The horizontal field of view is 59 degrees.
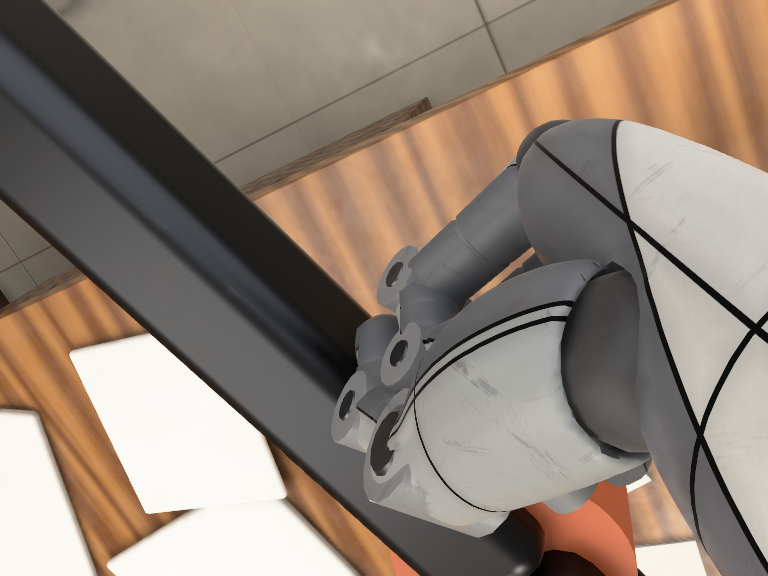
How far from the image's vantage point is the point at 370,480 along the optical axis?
4.98 inches

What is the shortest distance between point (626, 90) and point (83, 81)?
53.9 cm

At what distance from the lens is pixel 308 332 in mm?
179

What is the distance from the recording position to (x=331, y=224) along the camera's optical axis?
731 millimetres

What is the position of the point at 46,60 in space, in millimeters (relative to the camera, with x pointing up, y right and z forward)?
(57, -85, 169)

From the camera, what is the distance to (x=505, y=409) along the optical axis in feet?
0.299

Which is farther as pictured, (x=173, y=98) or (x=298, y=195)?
(x=173, y=98)

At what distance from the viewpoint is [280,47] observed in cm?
140.5

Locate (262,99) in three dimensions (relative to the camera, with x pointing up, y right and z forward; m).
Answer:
(0.409, -0.264, 1.462)

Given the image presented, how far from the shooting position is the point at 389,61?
1368 millimetres

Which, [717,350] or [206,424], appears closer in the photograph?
[717,350]

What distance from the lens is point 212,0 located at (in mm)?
1395

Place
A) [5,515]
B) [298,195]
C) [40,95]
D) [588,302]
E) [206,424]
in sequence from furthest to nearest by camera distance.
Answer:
[5,515]
[206,424]
[298,195]
[40,95]
[588,302]

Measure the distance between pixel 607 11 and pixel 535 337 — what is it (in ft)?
4.342

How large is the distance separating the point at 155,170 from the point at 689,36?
1.801 ft

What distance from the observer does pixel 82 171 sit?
0.168 m

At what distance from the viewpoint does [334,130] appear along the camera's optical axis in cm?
145.6

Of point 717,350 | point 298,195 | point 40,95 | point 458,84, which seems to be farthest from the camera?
point 458,84

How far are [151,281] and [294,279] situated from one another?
38mm

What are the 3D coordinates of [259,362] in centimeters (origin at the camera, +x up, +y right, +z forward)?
(-2.0, -3.3, 18.1)

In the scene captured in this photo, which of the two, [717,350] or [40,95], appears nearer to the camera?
[717,350]

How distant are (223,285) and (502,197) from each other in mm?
76

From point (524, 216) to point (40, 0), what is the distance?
15.0cm
